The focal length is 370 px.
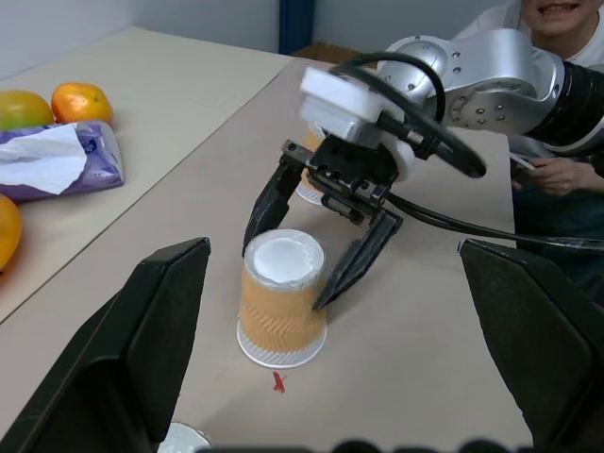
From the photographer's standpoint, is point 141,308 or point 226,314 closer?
point 141,308

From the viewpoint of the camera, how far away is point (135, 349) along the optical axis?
0.199 ft

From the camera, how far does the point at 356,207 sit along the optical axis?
262 millimetres

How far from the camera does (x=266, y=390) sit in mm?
254

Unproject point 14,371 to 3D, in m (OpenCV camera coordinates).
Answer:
(-0.202, 0.099, 0.258)

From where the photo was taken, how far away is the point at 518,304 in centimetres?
7.7

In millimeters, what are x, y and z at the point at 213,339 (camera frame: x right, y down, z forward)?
(-67, 82, 280)

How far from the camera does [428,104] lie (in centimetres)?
25.9

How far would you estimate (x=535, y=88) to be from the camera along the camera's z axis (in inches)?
10.01

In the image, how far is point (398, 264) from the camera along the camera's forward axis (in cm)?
34.3

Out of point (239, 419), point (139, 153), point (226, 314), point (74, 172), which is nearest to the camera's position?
point (239, 419)

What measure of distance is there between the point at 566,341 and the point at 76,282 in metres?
0.35

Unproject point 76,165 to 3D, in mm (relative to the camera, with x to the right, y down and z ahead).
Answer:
(-222, -64, 363)

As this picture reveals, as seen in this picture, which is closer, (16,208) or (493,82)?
(493,82)

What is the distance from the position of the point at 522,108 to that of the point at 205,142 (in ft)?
1.19

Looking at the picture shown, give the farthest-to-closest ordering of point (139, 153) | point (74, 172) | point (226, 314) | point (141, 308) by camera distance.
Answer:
point (139, 153) → point (74, 172) → point (226, 314) → point (141, 308)

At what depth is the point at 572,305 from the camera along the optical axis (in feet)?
0.22

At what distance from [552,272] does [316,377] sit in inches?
8.46

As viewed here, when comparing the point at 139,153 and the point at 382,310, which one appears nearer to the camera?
the point at 382,310

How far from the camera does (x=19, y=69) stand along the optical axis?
627 mm

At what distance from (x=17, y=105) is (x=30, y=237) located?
19.2 cm

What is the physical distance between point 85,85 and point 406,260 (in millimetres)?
448

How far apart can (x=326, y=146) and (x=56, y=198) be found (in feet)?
1.02
